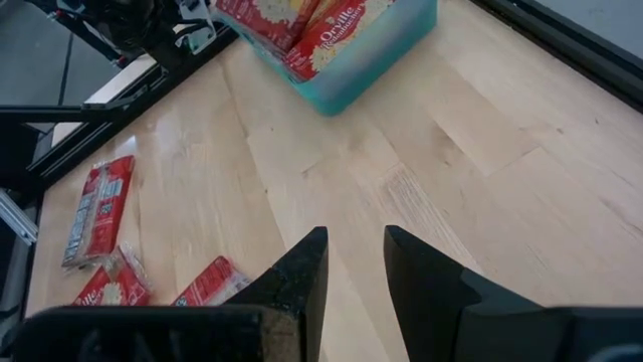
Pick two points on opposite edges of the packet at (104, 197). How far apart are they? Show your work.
Physical span ≈ 15.9 cm
Edges: (85, 263), (115, 160)
Apparent span = √((115 − 85)² + (263 − 160)²) = 107 px
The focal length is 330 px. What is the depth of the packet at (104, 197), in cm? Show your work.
Depth = focal length × physical span ÷ apparent span = 330 × 15.9 ÷ 107 = 49.0 cm
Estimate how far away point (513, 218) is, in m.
0.246
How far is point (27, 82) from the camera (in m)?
3.161
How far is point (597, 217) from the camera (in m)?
0.224
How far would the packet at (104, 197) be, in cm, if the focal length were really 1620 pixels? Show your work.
Depth = focal length × physical span ÷ apparent span = 1620 × 15.9 ÷ 107 = 240.7 cm
